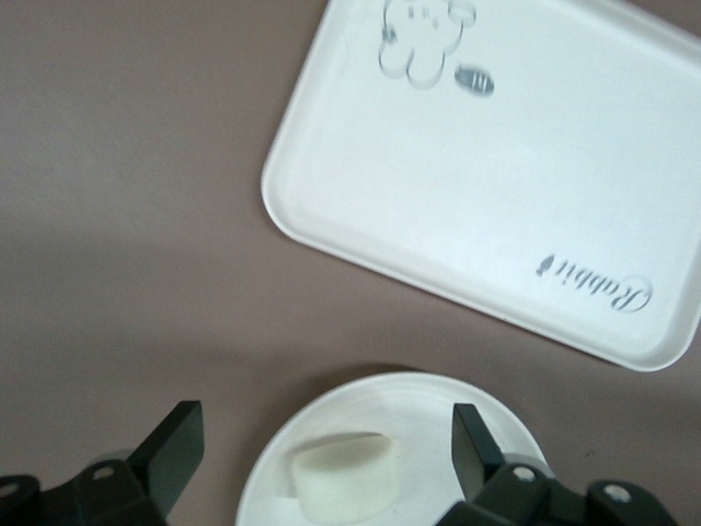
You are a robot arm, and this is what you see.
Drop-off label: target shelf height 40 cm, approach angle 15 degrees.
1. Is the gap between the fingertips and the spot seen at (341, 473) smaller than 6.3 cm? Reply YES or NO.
NO
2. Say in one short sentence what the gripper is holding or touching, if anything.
The gripper doesn't appear to be holding anything.
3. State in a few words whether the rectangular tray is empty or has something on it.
Empty, as far as visible
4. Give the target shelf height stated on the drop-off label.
40 cm
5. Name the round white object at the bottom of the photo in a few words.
A white plate
